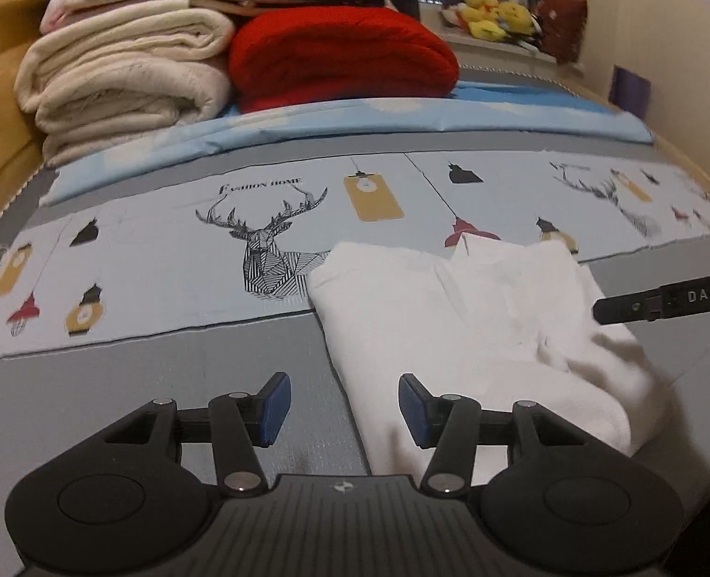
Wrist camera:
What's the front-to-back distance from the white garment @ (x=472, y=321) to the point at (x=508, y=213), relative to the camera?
18.5 cm.
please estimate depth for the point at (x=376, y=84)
76.9 cm.
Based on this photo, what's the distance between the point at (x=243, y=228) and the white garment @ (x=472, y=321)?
30.7 cm.
